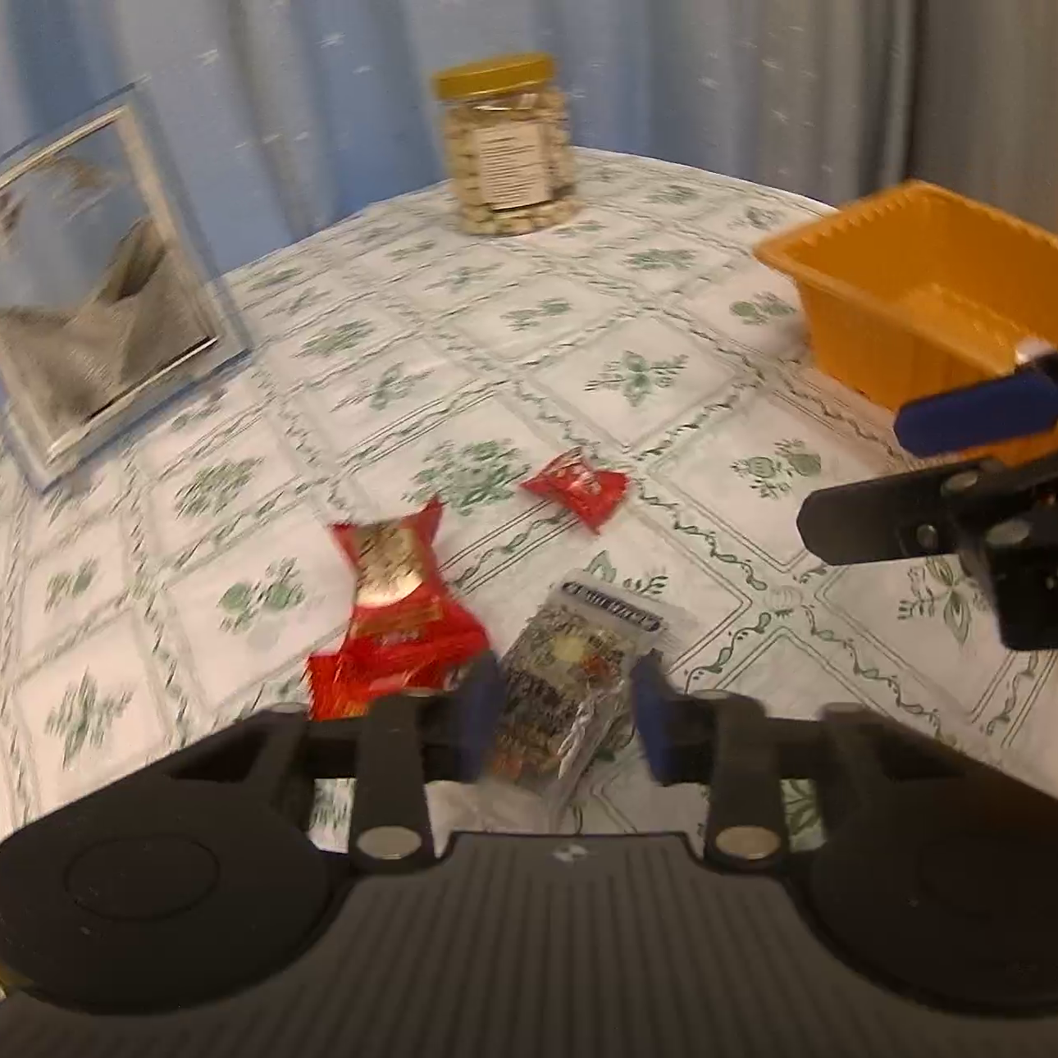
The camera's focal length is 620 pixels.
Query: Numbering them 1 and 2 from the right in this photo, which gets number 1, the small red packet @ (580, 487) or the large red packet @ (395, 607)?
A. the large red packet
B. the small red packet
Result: B.
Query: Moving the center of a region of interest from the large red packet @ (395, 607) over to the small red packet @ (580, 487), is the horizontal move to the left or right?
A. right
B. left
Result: A.
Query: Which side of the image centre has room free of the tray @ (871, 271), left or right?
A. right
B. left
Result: B.
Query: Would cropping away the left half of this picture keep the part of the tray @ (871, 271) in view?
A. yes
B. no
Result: A.
